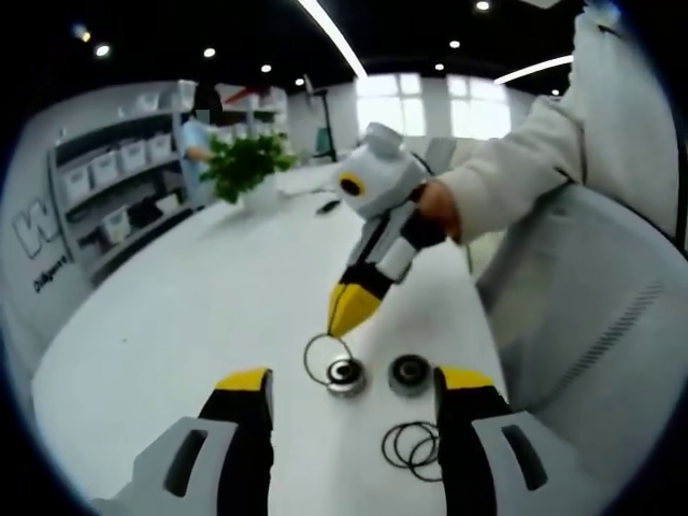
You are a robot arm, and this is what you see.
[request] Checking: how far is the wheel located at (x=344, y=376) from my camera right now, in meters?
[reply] About 0.194 meters
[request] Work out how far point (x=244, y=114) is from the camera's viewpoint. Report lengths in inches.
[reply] About 106.2 inches
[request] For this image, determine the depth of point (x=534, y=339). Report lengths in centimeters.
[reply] About 18.4 centimeters
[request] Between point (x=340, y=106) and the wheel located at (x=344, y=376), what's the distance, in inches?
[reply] About 217.9 inches
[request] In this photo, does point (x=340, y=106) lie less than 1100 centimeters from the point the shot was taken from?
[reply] Yes
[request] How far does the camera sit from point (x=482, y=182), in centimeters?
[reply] About 19.9 centimeters
